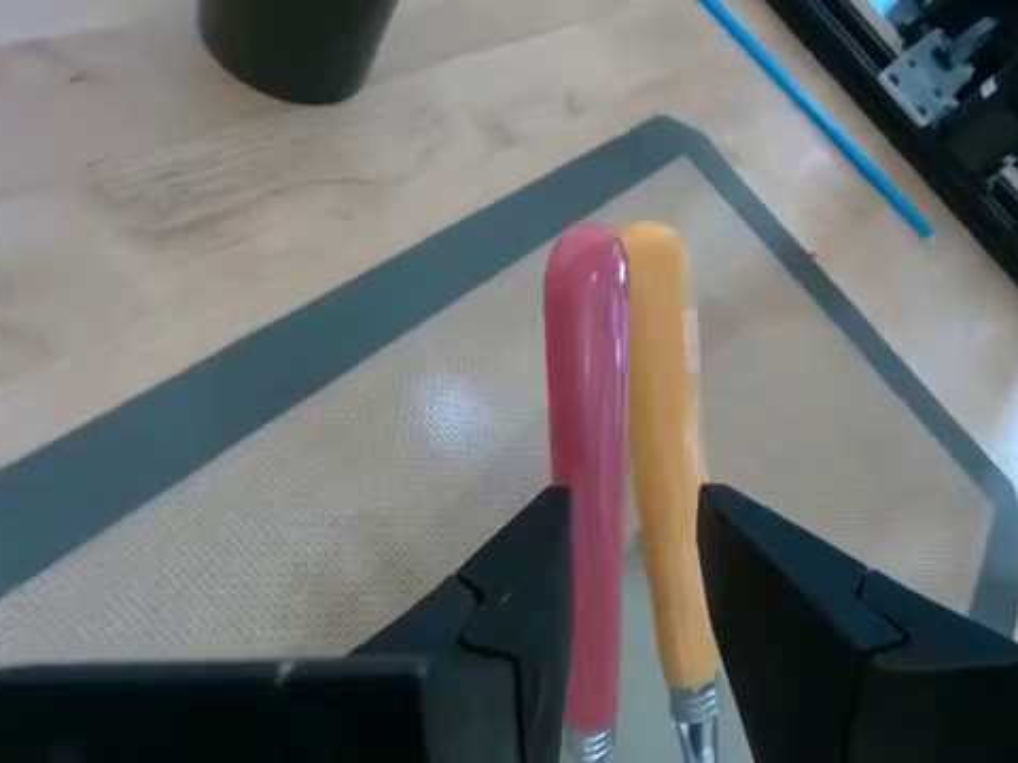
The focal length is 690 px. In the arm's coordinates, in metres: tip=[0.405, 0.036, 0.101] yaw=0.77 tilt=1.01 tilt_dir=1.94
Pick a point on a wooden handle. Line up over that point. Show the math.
Wooden handle: pixel (662, 348)
Going straight down, the gripper lands at: (586, 531)
Error right in the picture ≈ 0.008 m
Error up in the picture ≈ 0.033 m
Picture right, in the arm's axes = (cos(yaw), sin(yaw)) = (cos(0.77), sin(0.77)) = (0.718, 0.696)
Picture up, in the arm's axes = (-sin(yaw), cos(yaw)) = (-0.696, 0.718)
Move = error right * picture right + error up * picture up = 0.008 * (0.718, 0.696) + 0.033 * (-0.696, 0.718) = (-0.017, 0.029) m
Target = tip + move = (0.405, 0.036) + (-0.017, 0.029) = (0.388, 0.065) m
Length of the move = sqrt((-0.017)^2 + 0.029^2) = 0.034 m
Lined up before the move (within 0.02 m)? 0.034 >= 0.02, so no
